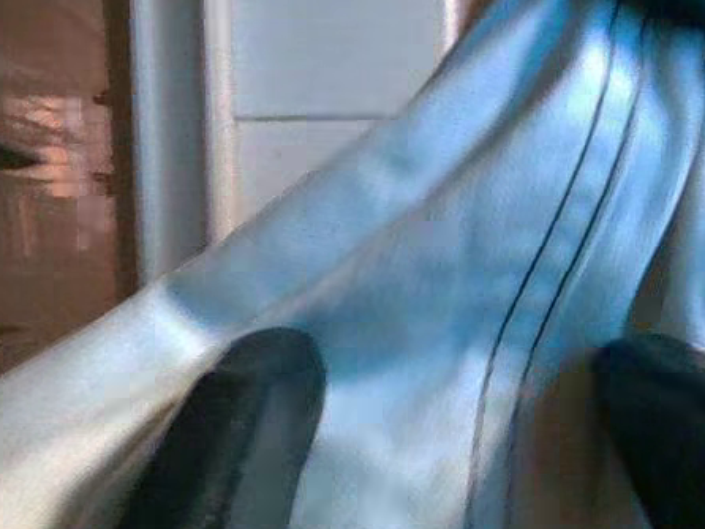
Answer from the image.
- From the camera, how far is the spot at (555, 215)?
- About 10.7 centimeters from the camera.
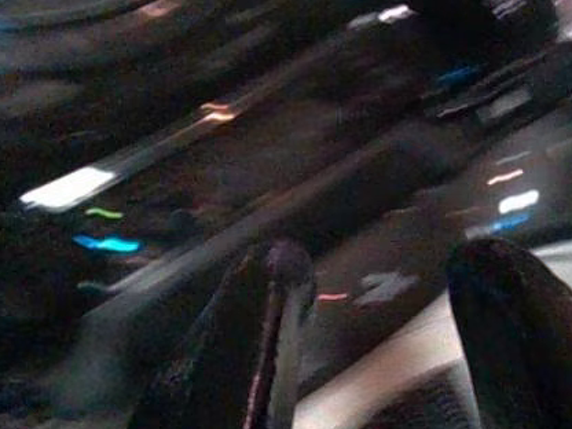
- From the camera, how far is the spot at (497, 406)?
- About 7.8 centimeters from the camera.
